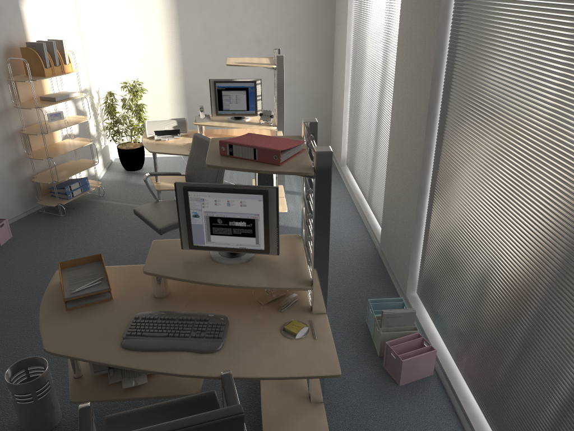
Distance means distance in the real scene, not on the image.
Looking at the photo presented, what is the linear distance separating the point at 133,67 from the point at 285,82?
6.37 feet

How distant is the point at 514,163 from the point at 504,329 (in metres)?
0.80

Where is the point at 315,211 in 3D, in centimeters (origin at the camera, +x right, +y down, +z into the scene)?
(13, -2, 220)

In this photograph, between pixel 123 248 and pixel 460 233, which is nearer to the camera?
pixel 460 233

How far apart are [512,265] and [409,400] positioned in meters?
1.07

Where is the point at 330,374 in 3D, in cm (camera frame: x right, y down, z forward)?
(18, 66, 207)

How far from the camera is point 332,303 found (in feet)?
12.3

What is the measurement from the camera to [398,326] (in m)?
3.19

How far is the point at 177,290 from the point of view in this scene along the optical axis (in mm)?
2631

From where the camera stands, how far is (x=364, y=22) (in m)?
4.98

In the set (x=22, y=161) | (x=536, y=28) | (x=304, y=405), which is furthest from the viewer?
(x=22, y=161)

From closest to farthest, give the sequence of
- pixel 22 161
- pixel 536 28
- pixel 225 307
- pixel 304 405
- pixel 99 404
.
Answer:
pixel 536 28 < pixel 225 307 < pixel 304 405 < pixel 99 404 < pixel 22 161

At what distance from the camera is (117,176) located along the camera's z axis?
6.16 meters

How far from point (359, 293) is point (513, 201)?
177 cm

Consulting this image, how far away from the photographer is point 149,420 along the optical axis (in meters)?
2.09

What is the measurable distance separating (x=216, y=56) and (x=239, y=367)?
505 cm

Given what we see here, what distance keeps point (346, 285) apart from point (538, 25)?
2.41 metres

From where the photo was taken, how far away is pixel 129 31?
6133 mm

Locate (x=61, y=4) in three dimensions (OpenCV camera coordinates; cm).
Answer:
(-235, -219, 518)

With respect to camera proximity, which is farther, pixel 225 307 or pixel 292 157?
pixel 225 307

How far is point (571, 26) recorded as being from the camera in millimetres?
1833

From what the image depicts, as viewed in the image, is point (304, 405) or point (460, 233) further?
point (460, 233)

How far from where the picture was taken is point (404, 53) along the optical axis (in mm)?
3560
